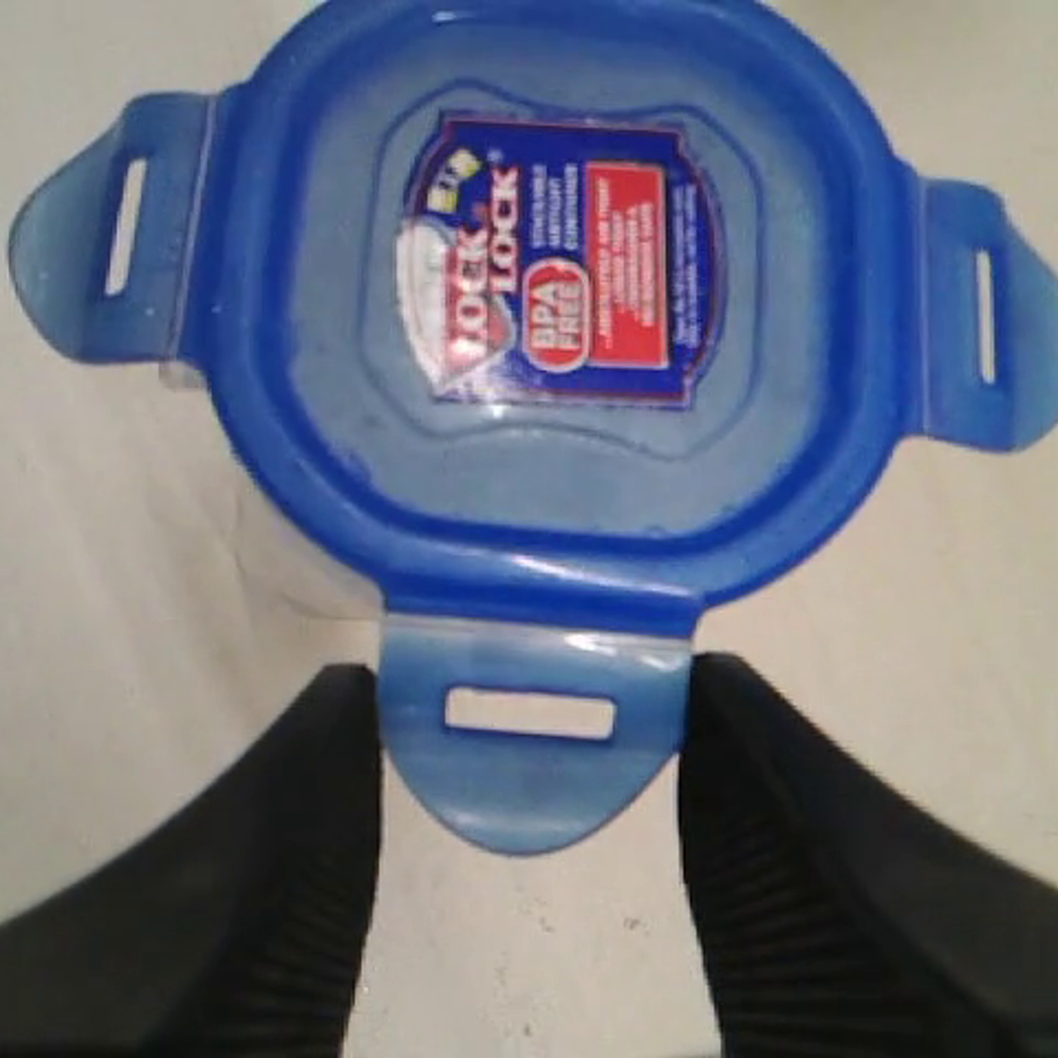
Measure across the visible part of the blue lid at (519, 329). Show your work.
Physical span ≈ 8.5 cm
Edges: (299, 524), (826, 59)
Apparent span = sqrt((826 - 299)^2 + (524 - 59)^2) = 703 px
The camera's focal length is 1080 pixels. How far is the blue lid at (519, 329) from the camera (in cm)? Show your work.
Distance = focal length * physical span / apparent span = 1080 * 8.5 / 703 = 13.1 cm
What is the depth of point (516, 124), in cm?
12.5
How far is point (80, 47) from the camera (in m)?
0.285
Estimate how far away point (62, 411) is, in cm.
27.2
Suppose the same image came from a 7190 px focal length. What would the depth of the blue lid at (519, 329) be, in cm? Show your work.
Distance = focal length * physical span / apparent span = 7190 * 8.5 / 703 = 86.9 cm
